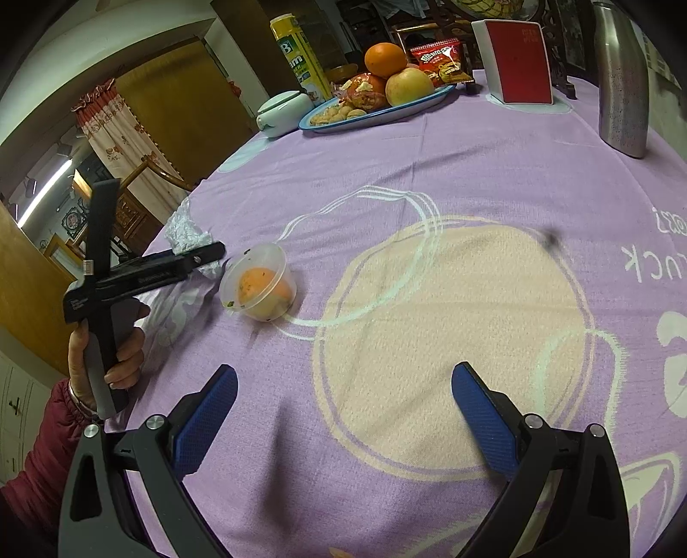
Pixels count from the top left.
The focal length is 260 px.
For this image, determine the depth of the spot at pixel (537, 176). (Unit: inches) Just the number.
6.3
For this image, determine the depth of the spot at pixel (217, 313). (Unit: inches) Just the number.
8.2
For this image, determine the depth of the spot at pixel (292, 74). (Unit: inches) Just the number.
64.3
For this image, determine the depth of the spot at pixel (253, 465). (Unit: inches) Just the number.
4.6
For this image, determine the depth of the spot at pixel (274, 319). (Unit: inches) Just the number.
6.9
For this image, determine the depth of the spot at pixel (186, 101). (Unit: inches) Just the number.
55.5
